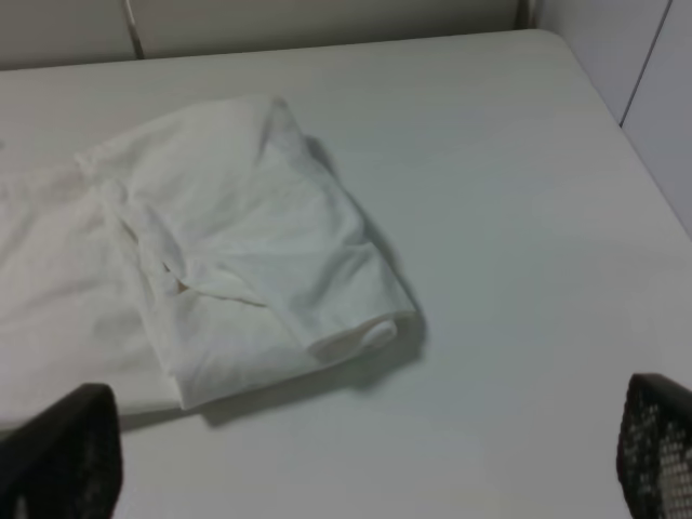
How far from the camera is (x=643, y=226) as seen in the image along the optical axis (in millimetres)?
513

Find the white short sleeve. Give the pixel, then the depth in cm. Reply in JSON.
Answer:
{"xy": [239, 239], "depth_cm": 48.8}

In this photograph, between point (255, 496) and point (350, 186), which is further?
point (350, 186)

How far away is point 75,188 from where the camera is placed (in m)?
0.54

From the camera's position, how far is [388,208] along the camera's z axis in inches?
20.75

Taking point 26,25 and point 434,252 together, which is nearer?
point 434,252

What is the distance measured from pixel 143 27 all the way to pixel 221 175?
0.24m

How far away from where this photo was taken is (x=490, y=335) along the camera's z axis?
44.1 centimetres

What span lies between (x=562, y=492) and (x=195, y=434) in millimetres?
213

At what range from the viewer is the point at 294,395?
41.2cm

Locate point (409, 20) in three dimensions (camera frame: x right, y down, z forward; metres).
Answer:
(0.065, -0.258, 0.712)

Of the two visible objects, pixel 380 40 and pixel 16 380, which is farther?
pixel 380 40

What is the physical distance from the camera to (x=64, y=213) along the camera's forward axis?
520 mm

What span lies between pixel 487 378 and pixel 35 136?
442 millimetres

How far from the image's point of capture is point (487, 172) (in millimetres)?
557

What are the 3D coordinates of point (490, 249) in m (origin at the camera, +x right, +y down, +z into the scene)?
(0.107, -0.008, 0.496)

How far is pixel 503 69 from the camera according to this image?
0.66m

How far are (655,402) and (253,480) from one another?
0.992ft
